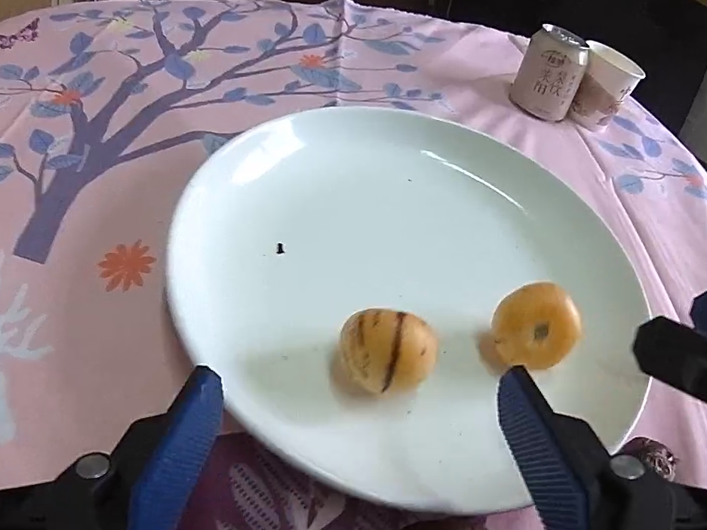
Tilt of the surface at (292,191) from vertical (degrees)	69
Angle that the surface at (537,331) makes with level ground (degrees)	50
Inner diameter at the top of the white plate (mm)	246
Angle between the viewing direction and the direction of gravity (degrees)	42
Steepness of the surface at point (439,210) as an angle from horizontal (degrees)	3
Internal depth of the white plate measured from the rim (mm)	32
